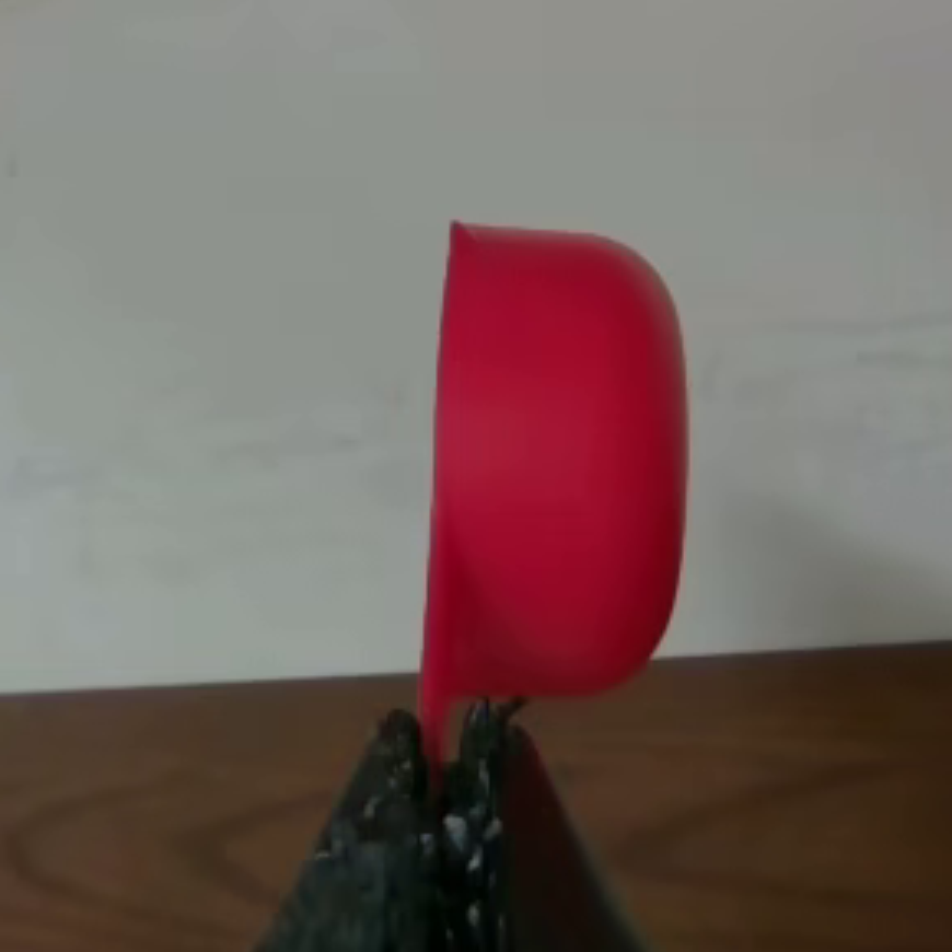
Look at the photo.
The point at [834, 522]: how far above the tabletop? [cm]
6.7
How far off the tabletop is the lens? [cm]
35.6
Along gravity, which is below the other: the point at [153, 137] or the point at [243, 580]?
point at [243, 580]
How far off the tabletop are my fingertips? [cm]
28.2
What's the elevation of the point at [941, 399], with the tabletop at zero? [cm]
11.8
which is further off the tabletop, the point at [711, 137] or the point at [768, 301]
point at [711, 137]
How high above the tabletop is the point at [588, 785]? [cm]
0.0
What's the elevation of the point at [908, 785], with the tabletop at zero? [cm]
0.0
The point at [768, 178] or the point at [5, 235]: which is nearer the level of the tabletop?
point at [768, 178]
